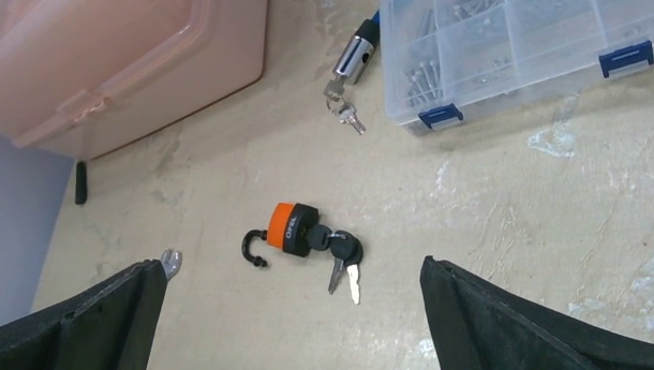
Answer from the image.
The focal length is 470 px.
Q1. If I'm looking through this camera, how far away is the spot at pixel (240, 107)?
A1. 554 mm

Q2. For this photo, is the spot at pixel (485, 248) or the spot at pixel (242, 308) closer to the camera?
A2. the spot at pixel (485, 248)

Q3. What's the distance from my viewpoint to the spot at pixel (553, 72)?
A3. 307 mm

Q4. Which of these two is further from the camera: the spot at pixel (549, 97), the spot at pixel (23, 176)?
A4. the spot at pixel (23, 176)

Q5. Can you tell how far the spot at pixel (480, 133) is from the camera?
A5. 364 mm

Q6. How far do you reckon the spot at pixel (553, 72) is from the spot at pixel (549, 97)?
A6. 38 mm

